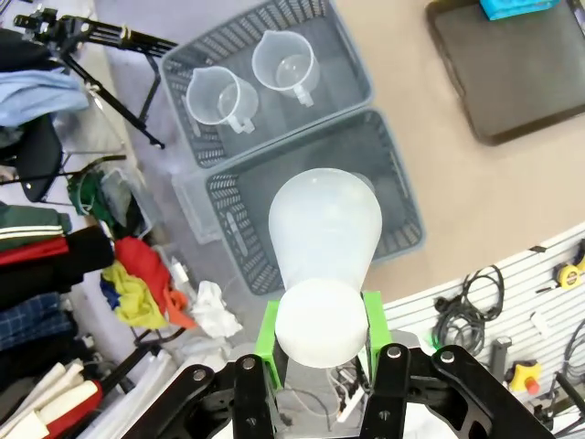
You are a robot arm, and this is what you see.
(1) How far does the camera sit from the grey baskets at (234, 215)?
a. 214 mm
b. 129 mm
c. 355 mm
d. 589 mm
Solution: d. 589 mm
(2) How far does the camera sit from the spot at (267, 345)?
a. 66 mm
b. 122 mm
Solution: b. 122 mm
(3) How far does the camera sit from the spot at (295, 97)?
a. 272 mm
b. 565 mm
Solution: b. 565 mm
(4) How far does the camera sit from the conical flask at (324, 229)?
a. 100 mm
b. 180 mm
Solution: b. 180 mm
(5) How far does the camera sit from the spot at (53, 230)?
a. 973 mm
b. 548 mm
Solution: a. 973 mm
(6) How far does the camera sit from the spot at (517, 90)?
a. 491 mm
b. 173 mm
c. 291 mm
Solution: a. 491 mm
